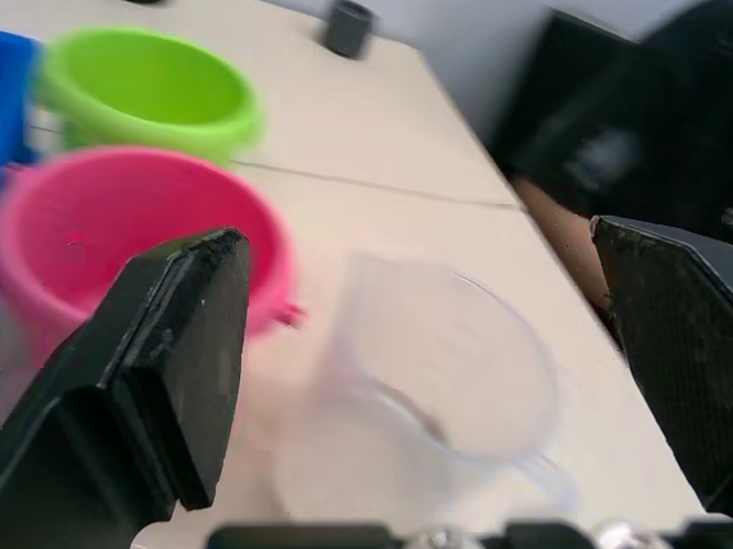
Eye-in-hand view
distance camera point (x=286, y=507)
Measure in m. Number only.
0.220
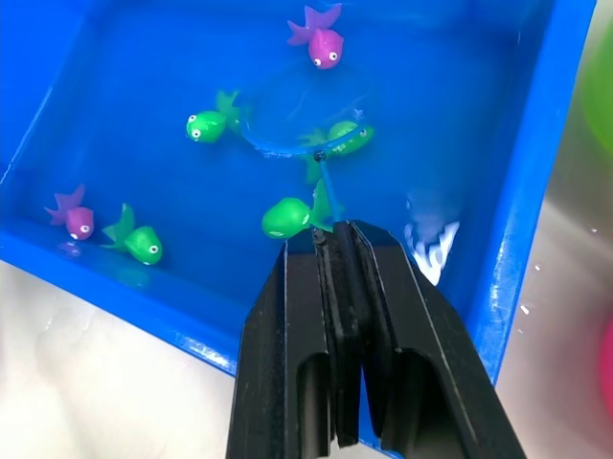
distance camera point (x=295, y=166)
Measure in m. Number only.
0.182
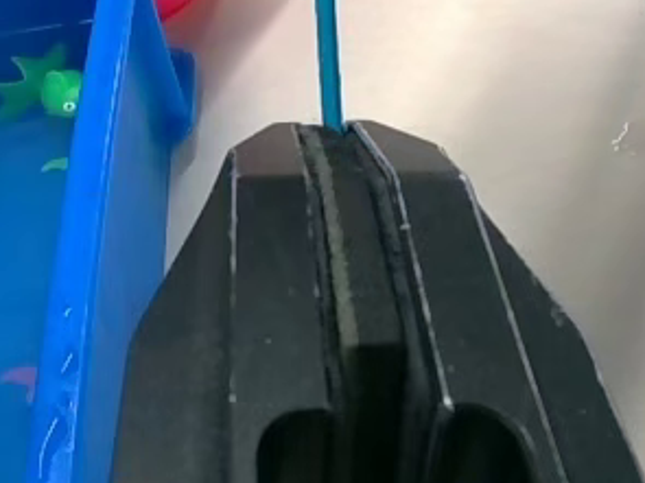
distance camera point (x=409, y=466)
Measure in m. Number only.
0.062
